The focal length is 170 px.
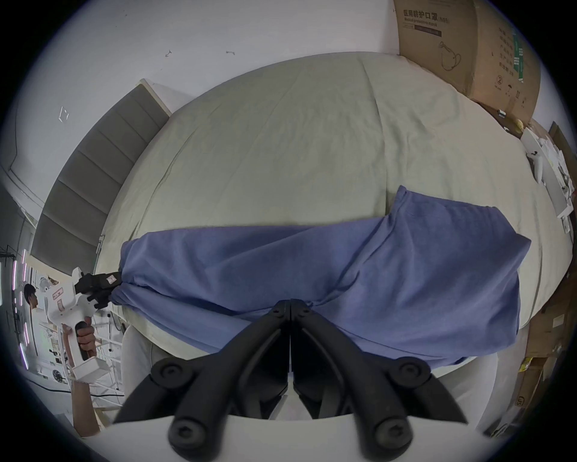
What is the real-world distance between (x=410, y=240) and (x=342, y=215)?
3.02 inches

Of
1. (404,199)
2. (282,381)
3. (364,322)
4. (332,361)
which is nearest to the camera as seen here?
(332,361)

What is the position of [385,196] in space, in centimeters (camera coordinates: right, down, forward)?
(11.0, -3.9, 17.2)

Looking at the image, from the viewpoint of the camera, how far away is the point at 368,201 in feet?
0.577

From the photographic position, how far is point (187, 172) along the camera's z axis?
0.312 m

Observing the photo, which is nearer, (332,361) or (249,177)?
(332,361)

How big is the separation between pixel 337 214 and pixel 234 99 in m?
0.555

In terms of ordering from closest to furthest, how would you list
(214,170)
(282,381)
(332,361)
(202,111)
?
(332,361), (282,381), (214,170), (202,111)

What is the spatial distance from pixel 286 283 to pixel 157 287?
21.5 cm

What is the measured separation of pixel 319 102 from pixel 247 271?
0.351 meters

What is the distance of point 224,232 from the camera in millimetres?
210

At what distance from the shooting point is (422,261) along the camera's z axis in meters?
0.130

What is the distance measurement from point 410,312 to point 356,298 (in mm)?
55

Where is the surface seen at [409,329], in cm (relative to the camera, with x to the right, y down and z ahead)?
(10.5, 8.6, 10.9)

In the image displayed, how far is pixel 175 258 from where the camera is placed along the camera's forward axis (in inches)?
8.38

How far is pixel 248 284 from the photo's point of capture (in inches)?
6.77

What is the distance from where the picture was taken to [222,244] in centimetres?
20.3

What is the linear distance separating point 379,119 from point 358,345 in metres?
0.323

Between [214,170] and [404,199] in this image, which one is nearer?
[404,199]

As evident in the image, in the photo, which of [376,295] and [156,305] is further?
[156,305]

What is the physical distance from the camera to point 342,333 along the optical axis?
0.067 meters

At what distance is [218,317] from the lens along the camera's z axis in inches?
6.59

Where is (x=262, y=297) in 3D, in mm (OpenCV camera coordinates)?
(-26, 67, 163)
